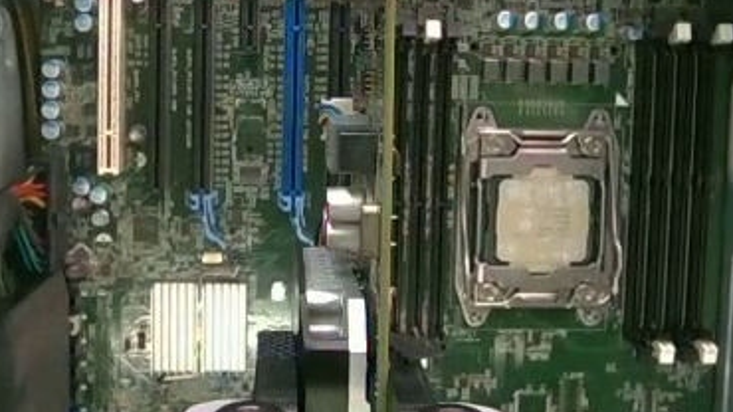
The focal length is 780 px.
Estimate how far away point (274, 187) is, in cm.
35.9
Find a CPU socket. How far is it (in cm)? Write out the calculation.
Pixel: (537, 216)
Endpoints: (538, 129), (538, 308)
Apparent size = 308 − 129 = 179 px
True size ≈ 8.3 cm
Distance = focal length × true size ÷ apparent size = 780 × 8.3 ÷ 179 = 36.2 cm
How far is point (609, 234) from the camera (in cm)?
36.2
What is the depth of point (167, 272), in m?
0.358
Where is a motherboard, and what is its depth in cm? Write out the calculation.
Pixel: (216, 92)
Endpoints: (44, 130), (721, 160)
Apparent size = √((721 − 44)² + (160 − 130)²) = 678 px
True size ≈ 31.3 cm
Distance = focal length × true size ÷ apparent size = 780 × 31.3 ÷ 678 = 36.0 cm
